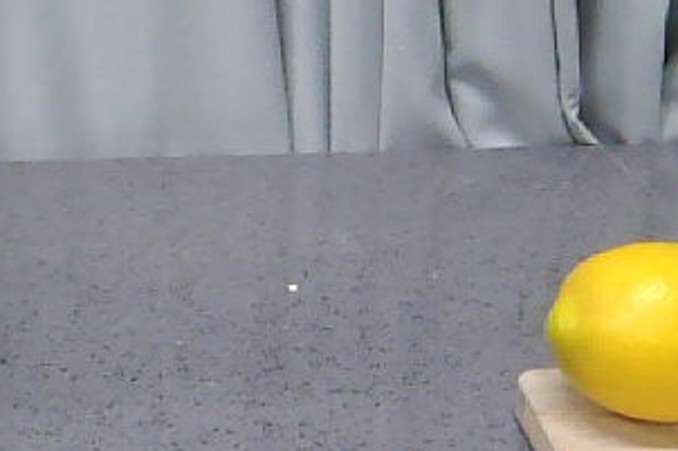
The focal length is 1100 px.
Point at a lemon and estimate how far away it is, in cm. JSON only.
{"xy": [665, 330], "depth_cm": 36.4}
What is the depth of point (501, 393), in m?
0.46
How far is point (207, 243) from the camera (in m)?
0.59
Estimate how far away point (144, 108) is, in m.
0.70
